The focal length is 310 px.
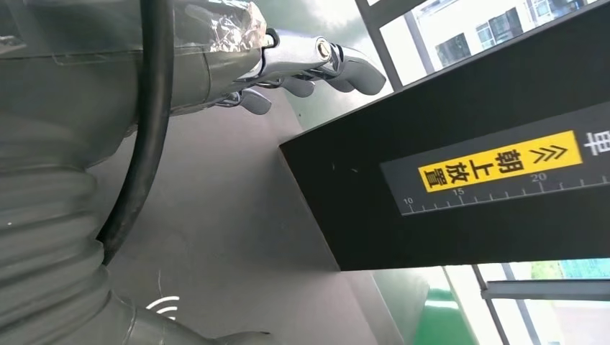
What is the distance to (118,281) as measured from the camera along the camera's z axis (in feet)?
0.550
